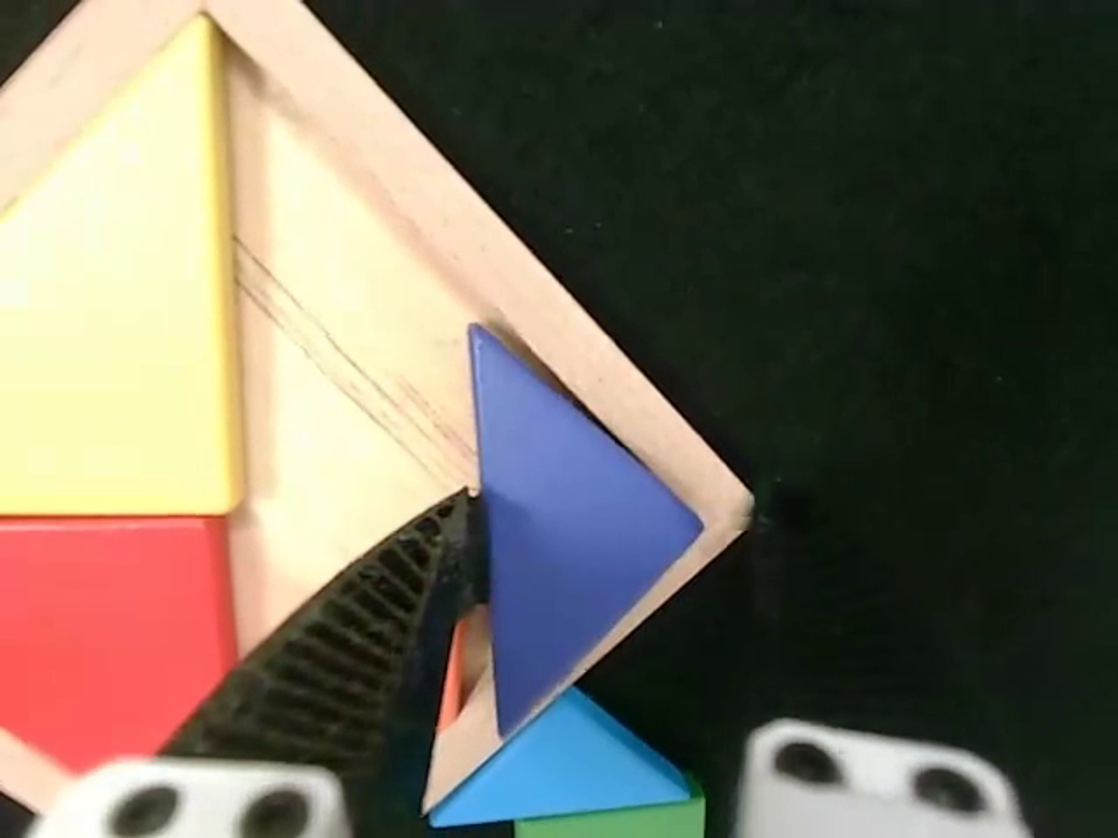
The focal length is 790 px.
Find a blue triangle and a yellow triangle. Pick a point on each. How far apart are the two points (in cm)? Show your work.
Blue triangle: at (587, 528), depth ≈ 12.5 cm
Yellow triangle: at (117, 348), depth ≈ 11.7 cm
Offset across the image ≈ 7.4 cm
Depth offset = 12.5 − 11.7 = 0.8 cm
Distance = √(offset across the image² + depth offset²) = √(7.4² + 0.8²) = 7.4 cm
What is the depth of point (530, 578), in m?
0.127
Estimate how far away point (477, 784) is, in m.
0.146
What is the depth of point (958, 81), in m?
0.128
